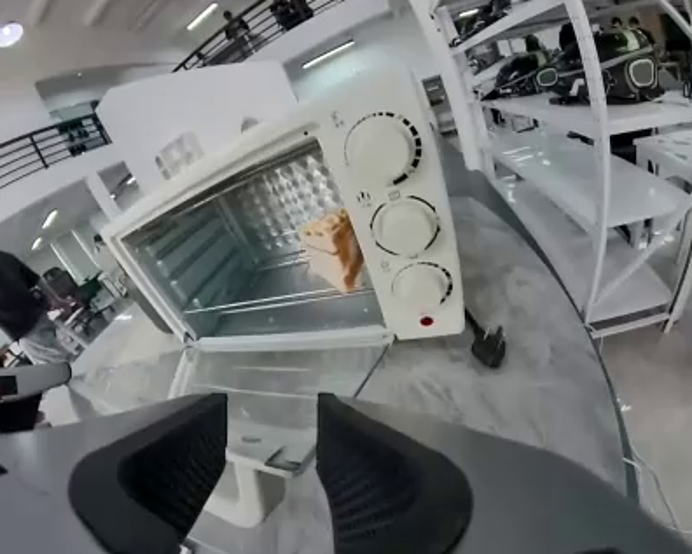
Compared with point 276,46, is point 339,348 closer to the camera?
Yes.
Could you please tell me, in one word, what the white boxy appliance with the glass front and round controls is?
Oven
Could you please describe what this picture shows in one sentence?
A gripper is in front of an open white toaster oven with a piece of bread-like food inside, standing on a grey marbled table in a large room with white shelves.
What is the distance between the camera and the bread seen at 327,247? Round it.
0.25 m.
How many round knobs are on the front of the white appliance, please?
Three knobs
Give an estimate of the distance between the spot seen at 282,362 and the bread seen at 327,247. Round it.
0.18 m.
